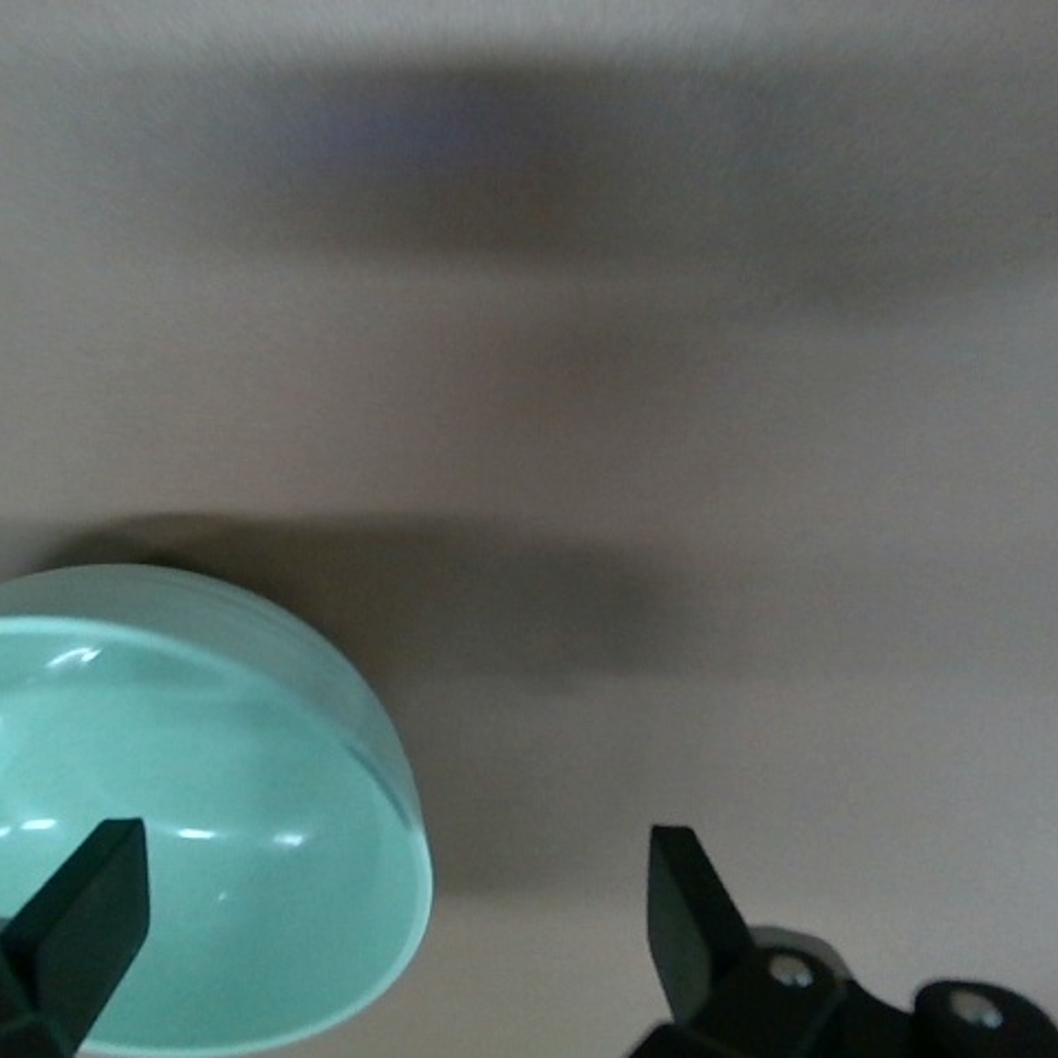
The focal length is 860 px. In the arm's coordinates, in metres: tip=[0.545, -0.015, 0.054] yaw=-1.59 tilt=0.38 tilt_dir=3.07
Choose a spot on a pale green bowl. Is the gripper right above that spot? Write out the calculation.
Pale green bowl: at (82, 695)
Going straight down, the gripper lands at: (408, 806)
Error right in the picture ≈ -0.088 m
Error up in the picture ≈ -0.011 m, ignoring height (the point only appears above the landing spot because of the viewpoint)
Picture right, in the arm's axes = (cos(yaw), sin(yaw)) = (cos(-1.59), sin(-1.59)) = (-0.019, -1.000)
Picture up, in the arm's axes = (-sin(yaw), cos(yaw)) = (1.000, -0.019)
Move = error right × picture right + error up × picture up = -0.088 × (-0.019, -1.000) + (-0.011) × (1.000, -0.019) = (-0.009, 0.088) m
Target = tip + move = (0.545, -0.015) + (-0.009, 0.088) = (0.536, 0.073) m
Length of the move = √((-0.009)² + 0.088²) = 0.088 m
Lined up (within 0.02 m)? 0.088 ≥ 0.02, so no
